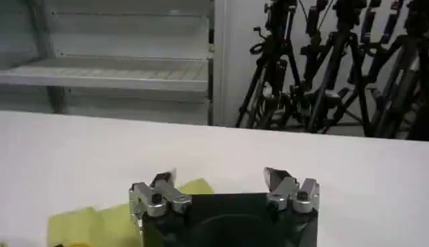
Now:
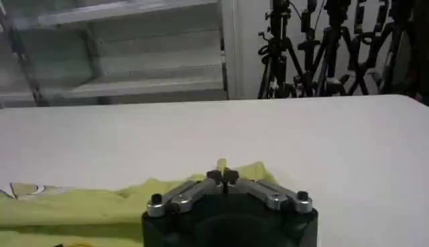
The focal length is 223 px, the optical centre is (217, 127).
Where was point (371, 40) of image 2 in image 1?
[375, 52]
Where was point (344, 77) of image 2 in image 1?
[342, 90]
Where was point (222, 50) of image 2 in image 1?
[211, 43]
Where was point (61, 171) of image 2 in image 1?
out of view
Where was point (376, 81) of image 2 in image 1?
[375, 98]
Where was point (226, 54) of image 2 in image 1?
[216, 49]
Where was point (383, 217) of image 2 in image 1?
out of view
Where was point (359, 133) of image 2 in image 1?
out of view
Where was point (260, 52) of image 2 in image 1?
[252, 50]
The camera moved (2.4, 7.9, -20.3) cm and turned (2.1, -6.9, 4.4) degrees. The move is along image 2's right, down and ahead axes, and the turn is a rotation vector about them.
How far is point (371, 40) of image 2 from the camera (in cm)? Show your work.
Match in image 1: (375, 52)
Lens distortion: small
Corrected for the turn = (375, 52) rotated by (-2.1, 6.9, -4.4) degrees = (410, 40)
Shift in x = 410 - 371 = 39 px
Pixels from centre = 410 - 217 = 193 px
Depth = (focal length * move right - pixels from centre * move ahead) / shift = (223 * 2.4 - 193 * (-20.3)) / 39 = (535.2 - (-3917.9)) / 39 = 4453.1 / 39 = 114.2 cm
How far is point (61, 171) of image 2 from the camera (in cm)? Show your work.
Match in image 1: out of view, so can't triangulate
Depth by eye: about 35.6 cm
